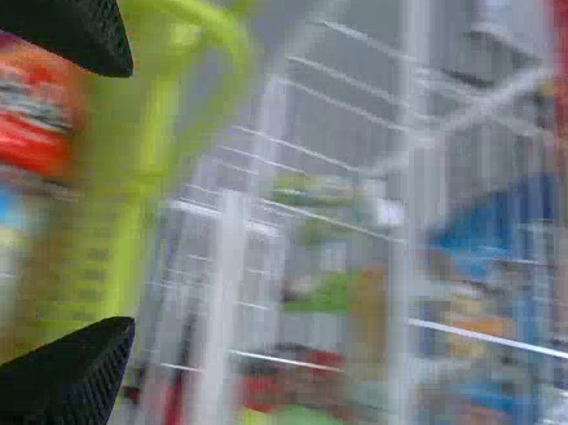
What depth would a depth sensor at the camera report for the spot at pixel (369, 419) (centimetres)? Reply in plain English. Around 48.7 centimeters.
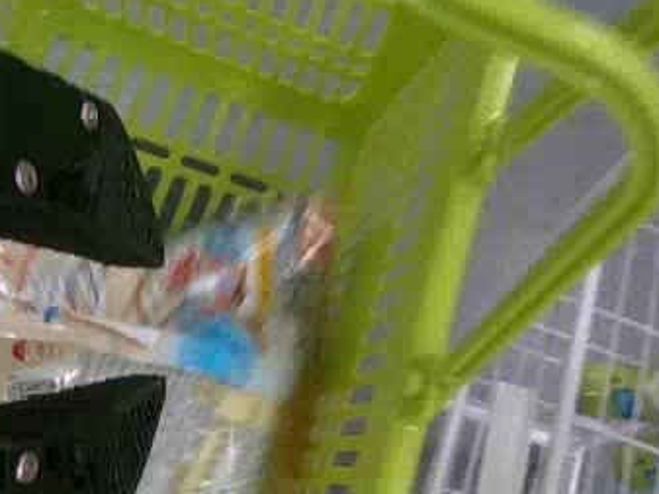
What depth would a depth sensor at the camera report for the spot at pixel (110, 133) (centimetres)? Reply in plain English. Around 15.7 centimeters.
